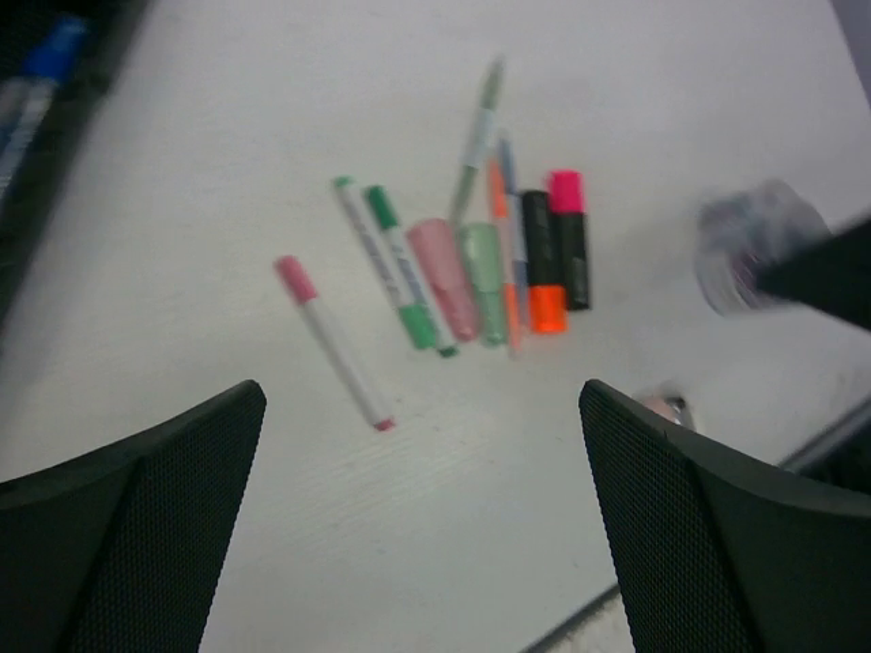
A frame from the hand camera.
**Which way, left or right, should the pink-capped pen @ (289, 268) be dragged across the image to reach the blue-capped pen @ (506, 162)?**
Right.

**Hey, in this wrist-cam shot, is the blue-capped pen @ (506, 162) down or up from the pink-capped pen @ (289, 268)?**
Up.

